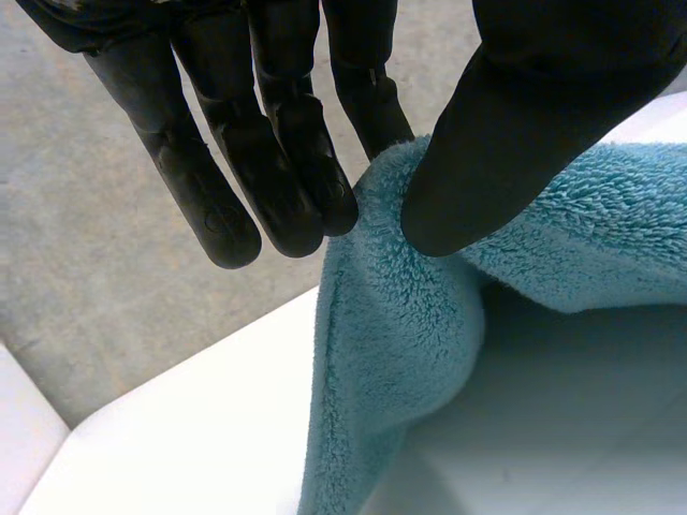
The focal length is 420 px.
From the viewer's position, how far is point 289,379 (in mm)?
468

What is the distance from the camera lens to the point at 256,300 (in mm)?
690

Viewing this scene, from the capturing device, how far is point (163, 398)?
0.569m

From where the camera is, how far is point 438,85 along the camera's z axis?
733 millimetres

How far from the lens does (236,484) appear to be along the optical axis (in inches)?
13.57

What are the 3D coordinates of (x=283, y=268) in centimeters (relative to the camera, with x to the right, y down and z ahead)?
(-10.0, 1.3, 69.7)

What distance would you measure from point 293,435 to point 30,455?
38.0cm

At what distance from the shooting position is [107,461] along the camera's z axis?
1.552 ft

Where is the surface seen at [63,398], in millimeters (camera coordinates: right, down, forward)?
(-419, 206, 624)

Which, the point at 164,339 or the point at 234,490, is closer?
the point at 234,490

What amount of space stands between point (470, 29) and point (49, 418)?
2.988ft

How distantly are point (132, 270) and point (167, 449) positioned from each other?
29.5 cm

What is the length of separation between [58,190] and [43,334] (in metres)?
0.210

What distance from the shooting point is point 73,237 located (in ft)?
1.974

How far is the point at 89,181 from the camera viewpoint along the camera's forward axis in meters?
0.598

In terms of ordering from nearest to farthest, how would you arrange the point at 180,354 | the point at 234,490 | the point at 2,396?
the point at 234,490 < the point at 2,396 < the point at 180,354

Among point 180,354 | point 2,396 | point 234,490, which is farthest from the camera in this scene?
point 180,354

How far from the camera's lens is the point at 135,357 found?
0.648 m

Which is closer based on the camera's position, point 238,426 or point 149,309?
point 238,426

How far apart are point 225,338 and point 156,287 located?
134 millimetres

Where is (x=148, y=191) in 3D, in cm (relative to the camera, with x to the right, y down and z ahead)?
(-29.1, -10.3, 62.2)

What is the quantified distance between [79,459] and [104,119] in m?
0.451
